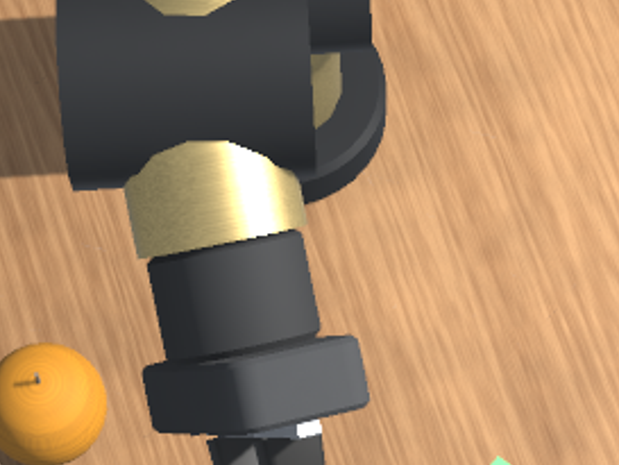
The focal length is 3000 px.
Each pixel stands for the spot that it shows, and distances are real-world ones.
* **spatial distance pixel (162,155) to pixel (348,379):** 0.115 meters
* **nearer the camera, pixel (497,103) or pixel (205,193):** pixel (205,193)
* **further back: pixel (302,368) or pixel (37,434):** pixel (37,434)
